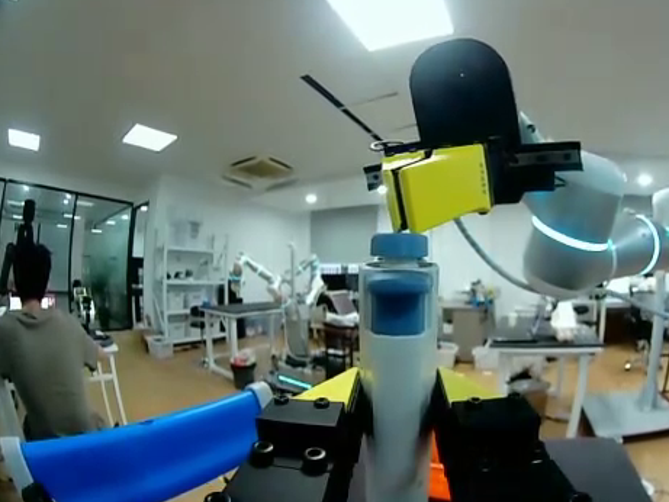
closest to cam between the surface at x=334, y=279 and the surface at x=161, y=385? surface at x=161, y=385
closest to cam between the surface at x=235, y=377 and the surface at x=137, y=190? surface at x=235, y=377
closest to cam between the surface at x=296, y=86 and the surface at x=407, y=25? surface at x=407, y=25
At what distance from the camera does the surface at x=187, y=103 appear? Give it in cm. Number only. 243
